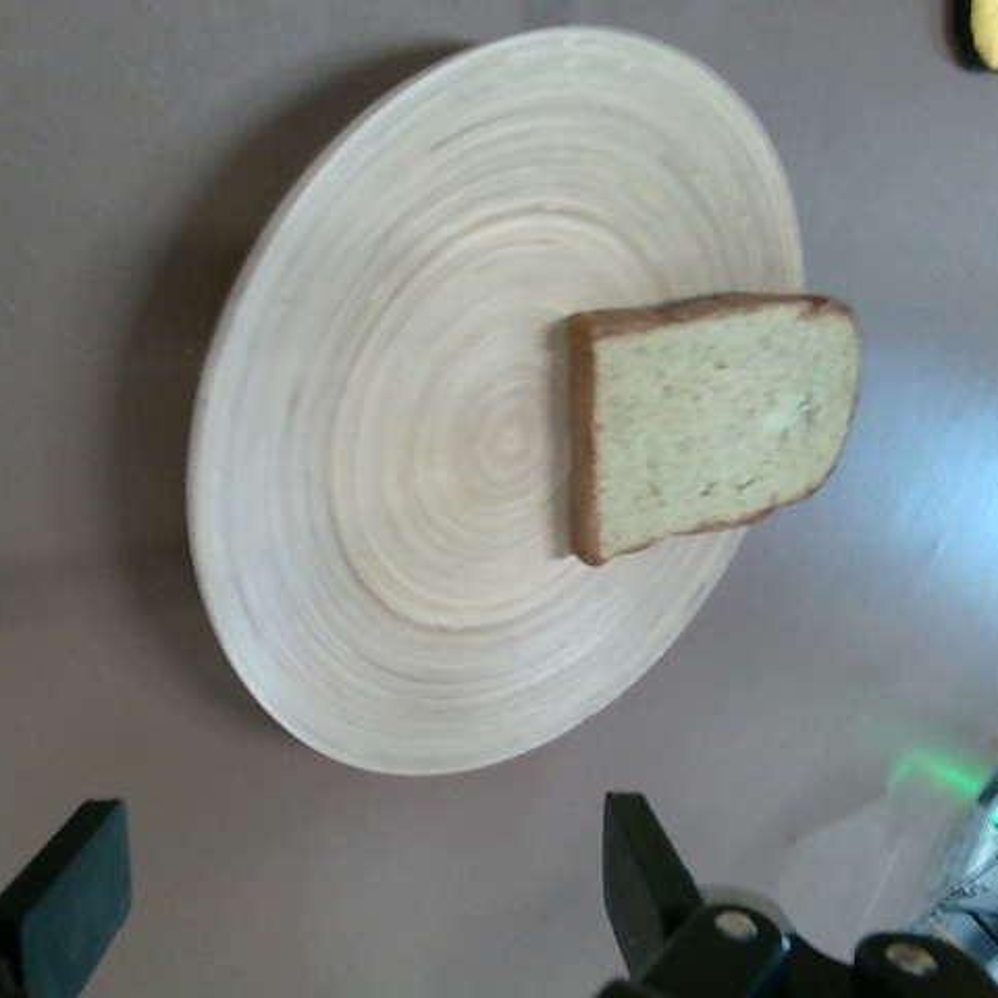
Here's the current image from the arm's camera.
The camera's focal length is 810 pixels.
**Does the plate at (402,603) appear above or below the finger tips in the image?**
In the image, the plate at (402,603) is above the finger tips.

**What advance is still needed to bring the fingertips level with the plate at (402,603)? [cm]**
Roughly 17.8 centimetres ahead of the tips.

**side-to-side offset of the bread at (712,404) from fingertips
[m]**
Roughly 0.140 metres right for the bread at (712,404).

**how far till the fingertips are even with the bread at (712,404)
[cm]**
20.2 centimetres ahead.

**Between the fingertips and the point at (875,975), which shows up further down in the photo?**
In the photo, the point at (875,975) appears further down.

